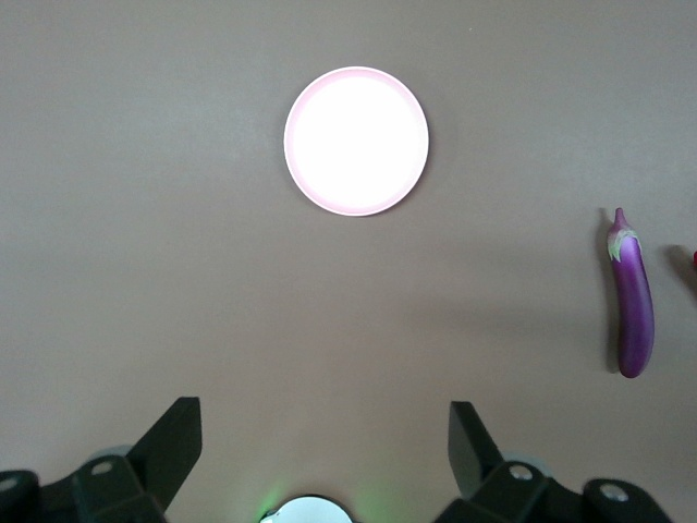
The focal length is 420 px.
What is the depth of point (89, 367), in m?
0.700
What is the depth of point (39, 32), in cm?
60.4
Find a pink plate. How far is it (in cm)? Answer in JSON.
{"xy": [356, 143], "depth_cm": 59.5}
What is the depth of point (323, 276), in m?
0.640
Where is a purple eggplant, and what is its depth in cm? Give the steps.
Pixel: (635, 305)
Edges: (623, 212), (639, 373)
Size in the image = √((639 - 623)² + (373 - 212)²) = 162 px
True size ≈ 23.5 cm
Depth = focal length · true size / size in the image = 420 · 23.5 / 162 = 60.9 cm
